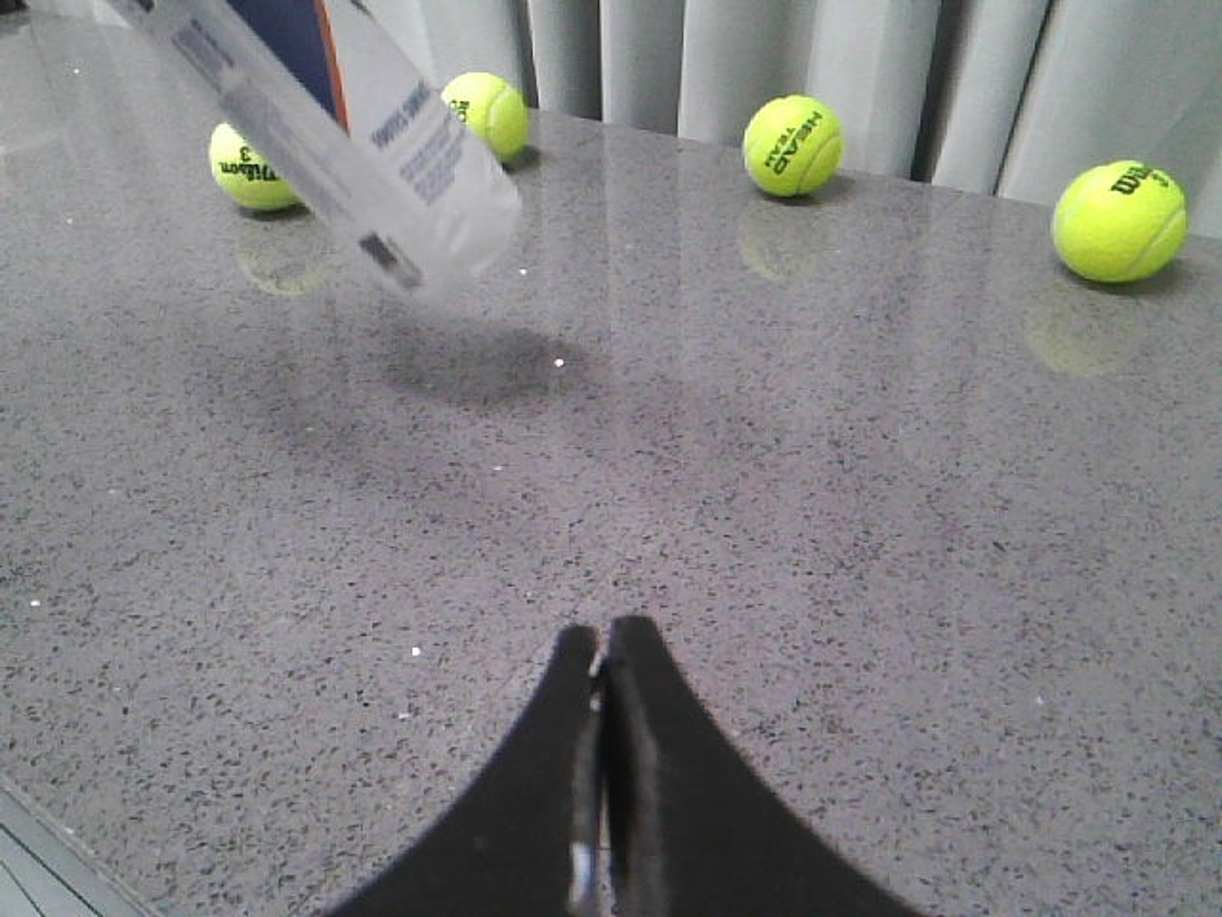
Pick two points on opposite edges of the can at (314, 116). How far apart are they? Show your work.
Real span ≈ 6.9 cm
Edge pixels: (268, 162), (393, 41)
Span in pixels = √((393 - 268)² + (162 - 41)²) = 174 px
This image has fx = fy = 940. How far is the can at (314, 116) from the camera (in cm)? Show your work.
Depth = focal length · real span / span in pixels = 940 · 6.9 / 174 = 37.3 cm
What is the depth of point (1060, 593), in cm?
35.3
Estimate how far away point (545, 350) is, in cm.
50.5
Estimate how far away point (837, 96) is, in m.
0.687
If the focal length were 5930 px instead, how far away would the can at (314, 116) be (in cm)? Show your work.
Depth = focal length · real span / span in pixels = 5930 · 6.9 / 174 = 235.2 cm
